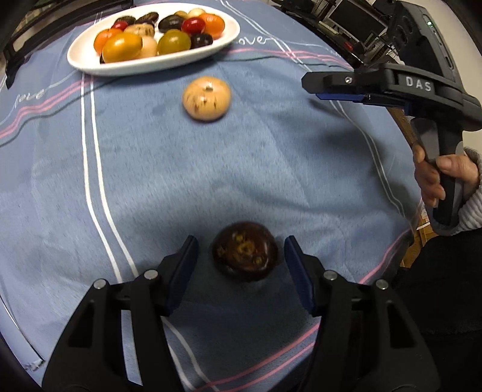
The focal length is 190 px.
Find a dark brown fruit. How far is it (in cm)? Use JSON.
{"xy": [245, 251], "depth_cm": 11.0}
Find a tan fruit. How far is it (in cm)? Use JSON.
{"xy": [206, 98], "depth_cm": 13.7}
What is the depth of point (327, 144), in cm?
18.9
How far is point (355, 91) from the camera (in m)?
0.103
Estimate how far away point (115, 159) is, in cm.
12.5
